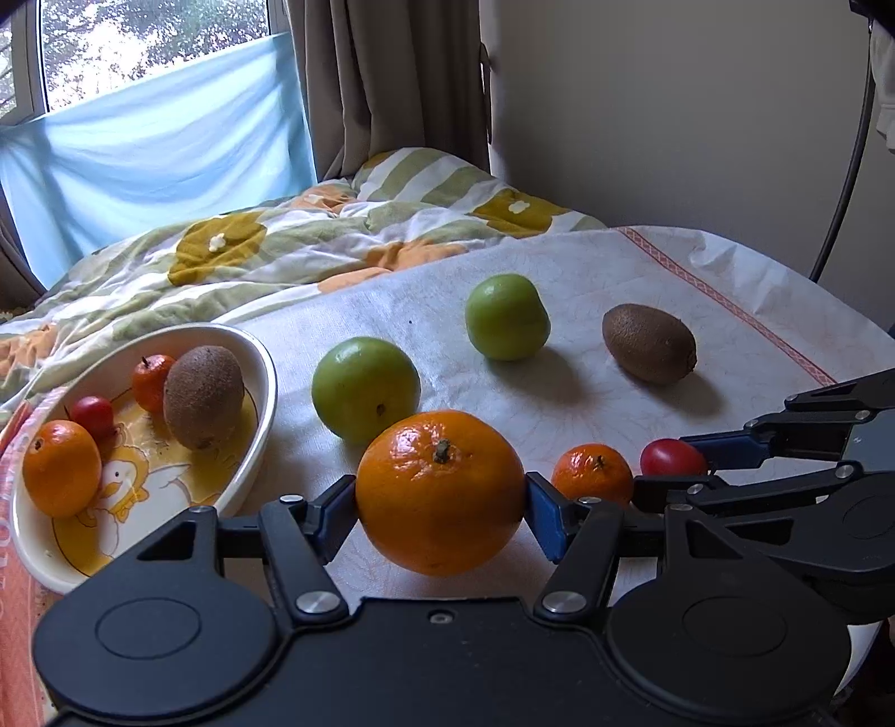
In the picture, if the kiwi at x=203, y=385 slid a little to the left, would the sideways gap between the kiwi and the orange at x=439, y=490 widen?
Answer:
Yes.
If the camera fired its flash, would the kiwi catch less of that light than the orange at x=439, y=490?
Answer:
Yes.
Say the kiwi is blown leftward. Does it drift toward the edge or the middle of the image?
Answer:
The edge.
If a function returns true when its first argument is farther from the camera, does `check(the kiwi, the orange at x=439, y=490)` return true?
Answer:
Yes.
